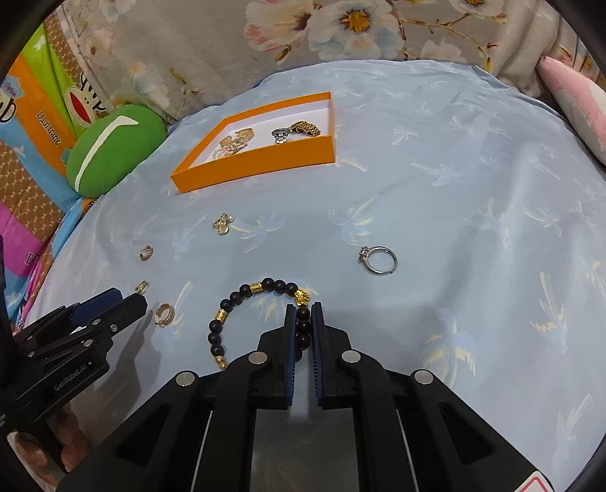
Input: Tell me how far into the scene point (466, 164) sits, measured from the camera. [centimeters] Digits only.
Output: 18.3
Input: Point (466, 164) is how far from point (482, 209) in centimeters? Digits only.
Output: 7.4
Input: Judging from the image, how far is point (221, 294) from point (307, 342) in centimeters? Digits only.
Output: 7.3
Input: Tell me how far into the scene point (482, 209) sits, measured from the camera. [centimeters] Digits only.
Output: 14.2
Input: Estimate the distance between the camera and point (307, 342). [centimeters] Digits only.
Output: 11.8
Input: Along the camera's viewing axis, how much farther is point (238, 112) than point (220, 290) in centimeters? Digits only.
Output: 28.6
Input: Is point (221, 294) more distant from the camera than 8 centimeters?
Output: yes
Input: Estimate, in the real 3D scene, the distance from point (220, 290) to point (238, 112). [centimeters] Digits only.
Output: 45.9
